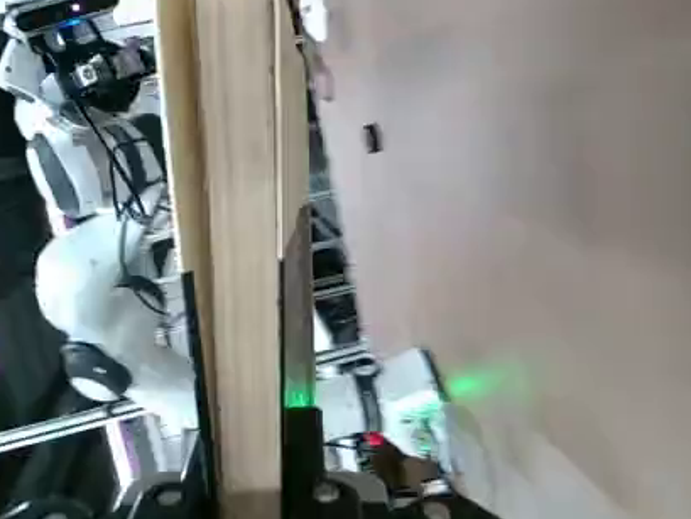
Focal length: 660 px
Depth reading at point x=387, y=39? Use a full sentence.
The range from the camera to point x=387, y=39 is 105.7 cm.
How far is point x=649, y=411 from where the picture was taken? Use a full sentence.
Looking through the camera, point x=649, y=411 is about 58.9 cm away.
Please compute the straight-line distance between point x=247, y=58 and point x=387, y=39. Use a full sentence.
The distance of point x=247, y=58 from point x=387, y=39 is about 101.3 cm.
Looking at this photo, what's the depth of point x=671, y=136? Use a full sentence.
Point x=671, y=136 sits 46.8 cm from the camera.
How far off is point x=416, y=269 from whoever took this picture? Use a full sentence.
Seen from the camera, point x=416, y=269 lies at a depth of 123.1 cm.
